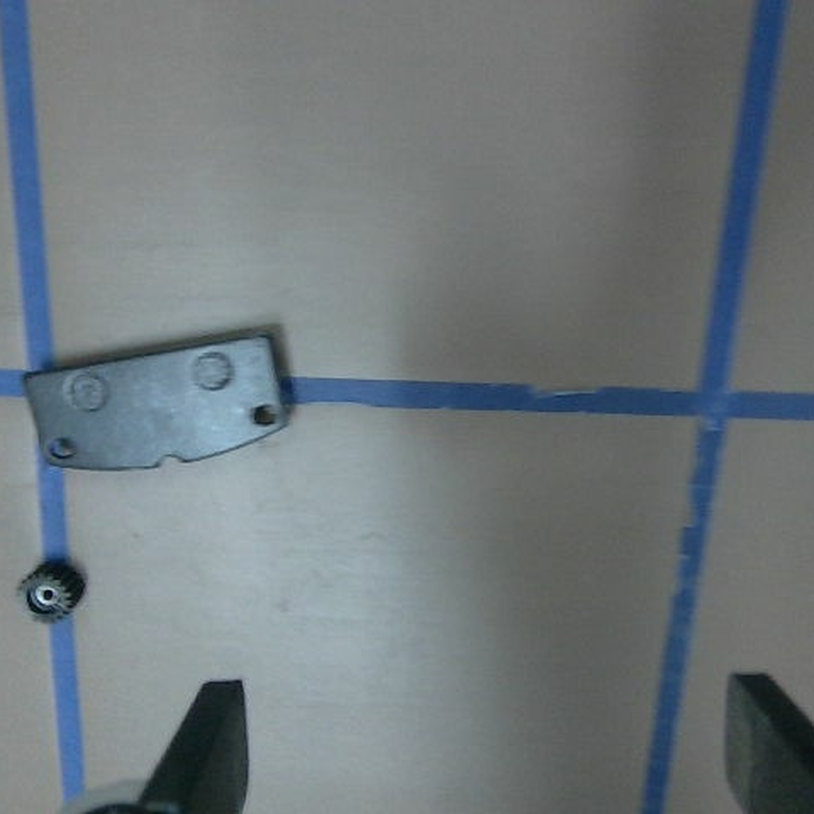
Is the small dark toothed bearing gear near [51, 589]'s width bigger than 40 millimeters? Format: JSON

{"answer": false}

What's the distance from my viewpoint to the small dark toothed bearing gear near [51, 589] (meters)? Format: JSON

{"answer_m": 0.297}

